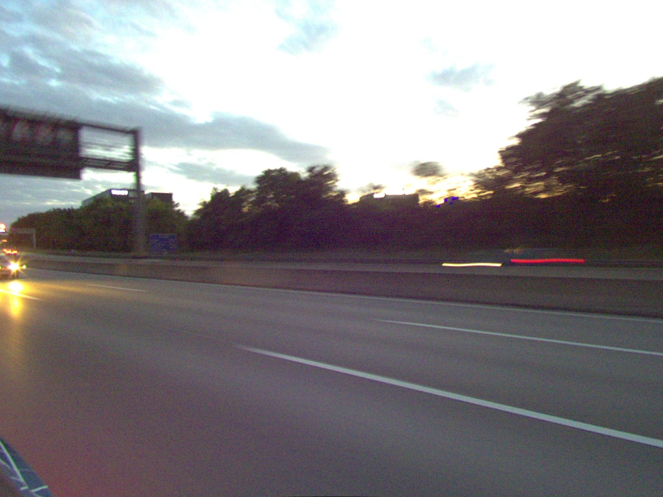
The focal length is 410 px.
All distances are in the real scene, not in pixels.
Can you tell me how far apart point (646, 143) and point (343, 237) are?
29034 millimetres

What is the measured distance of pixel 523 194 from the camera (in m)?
35.4

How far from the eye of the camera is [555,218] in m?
34.3

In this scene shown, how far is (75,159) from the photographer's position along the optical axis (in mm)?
26831

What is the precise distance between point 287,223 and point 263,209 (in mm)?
5145

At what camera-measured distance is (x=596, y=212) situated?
3279 cm

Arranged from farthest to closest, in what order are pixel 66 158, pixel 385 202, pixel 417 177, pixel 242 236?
1. pixel 242 236
2. pixel 385 202
3. pixel 417 177
4. pixel 66 158

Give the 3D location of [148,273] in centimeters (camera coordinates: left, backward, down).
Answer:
(1127, -2562, 149)

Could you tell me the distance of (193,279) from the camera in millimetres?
21931

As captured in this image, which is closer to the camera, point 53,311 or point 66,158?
point 53,311

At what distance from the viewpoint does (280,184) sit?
56776 millimetres

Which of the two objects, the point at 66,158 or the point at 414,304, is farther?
the point at 66,158

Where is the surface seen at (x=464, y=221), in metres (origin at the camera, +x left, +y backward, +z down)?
(-12.54, -38.88, -2.50)

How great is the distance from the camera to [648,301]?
938cm

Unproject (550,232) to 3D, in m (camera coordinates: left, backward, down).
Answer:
(-18.51, -34.90, -1.28)

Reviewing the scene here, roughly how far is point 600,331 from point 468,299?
449 cm

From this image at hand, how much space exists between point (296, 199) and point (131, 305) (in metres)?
40.8

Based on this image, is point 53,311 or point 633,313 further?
point 53,311

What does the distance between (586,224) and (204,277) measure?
29536 mm

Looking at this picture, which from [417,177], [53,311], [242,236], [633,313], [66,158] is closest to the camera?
[633,313]

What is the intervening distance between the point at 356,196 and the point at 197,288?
35061 mm

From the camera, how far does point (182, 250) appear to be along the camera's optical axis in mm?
77419

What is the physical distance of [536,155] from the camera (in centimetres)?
3352
